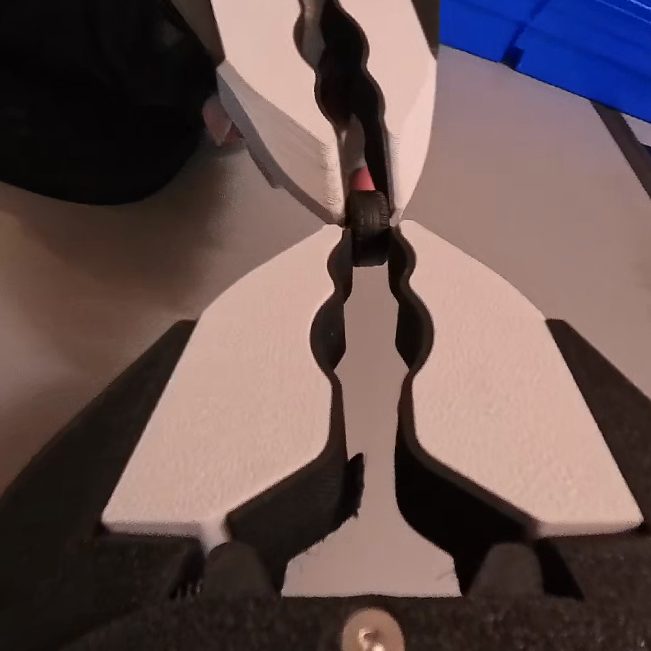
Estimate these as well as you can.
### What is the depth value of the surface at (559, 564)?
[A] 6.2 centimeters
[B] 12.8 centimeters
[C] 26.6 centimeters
A

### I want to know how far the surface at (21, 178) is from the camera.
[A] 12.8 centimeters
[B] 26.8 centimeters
B

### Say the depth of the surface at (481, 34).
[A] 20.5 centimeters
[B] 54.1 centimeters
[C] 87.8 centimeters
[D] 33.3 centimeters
B

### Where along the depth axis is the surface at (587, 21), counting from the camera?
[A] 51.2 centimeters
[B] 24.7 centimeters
A

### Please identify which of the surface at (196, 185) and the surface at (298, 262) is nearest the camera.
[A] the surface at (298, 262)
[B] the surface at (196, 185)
A

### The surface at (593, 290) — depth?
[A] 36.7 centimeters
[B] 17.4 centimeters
A

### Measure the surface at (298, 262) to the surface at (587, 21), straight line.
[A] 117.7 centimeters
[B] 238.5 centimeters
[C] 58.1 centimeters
C

